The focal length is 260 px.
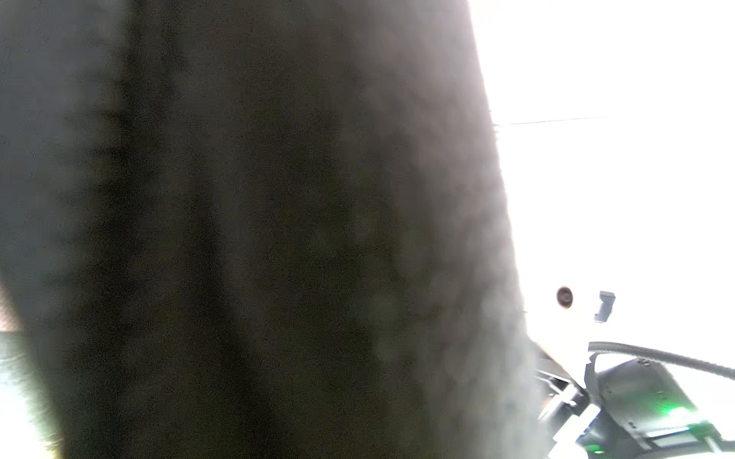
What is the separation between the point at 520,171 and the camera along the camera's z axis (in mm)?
696

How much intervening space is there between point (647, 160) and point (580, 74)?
0.862 feet

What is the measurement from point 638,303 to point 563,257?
15.9 centimetres

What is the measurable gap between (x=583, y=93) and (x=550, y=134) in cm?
13.0

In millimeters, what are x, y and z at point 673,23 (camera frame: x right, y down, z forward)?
(446, -283, 380)

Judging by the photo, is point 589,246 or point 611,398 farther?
point 589,246

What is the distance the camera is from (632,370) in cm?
23.7

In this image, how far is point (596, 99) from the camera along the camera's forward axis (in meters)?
0.555

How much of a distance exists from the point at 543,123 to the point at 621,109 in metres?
0.149

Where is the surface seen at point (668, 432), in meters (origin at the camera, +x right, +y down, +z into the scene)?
(0.255, 0.167, 0.220)

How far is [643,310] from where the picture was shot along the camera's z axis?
0.556 metres

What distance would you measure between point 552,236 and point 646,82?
332 millimetres

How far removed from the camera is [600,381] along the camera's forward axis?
0.242 m

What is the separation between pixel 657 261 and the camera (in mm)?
551

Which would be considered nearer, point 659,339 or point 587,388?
point 587,388

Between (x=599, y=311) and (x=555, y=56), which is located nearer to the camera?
(x=599, y=311)

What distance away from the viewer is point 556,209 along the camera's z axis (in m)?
0.648

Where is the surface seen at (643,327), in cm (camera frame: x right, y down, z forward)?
(58.4, 20.4, 55.3)

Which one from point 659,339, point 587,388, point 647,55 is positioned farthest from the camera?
point 659,339

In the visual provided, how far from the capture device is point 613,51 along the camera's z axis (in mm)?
440

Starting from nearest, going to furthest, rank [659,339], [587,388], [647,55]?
[587,388] < [647,55] < [659,339]

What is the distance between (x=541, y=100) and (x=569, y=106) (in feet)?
0.223

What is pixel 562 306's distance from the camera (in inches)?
9.44
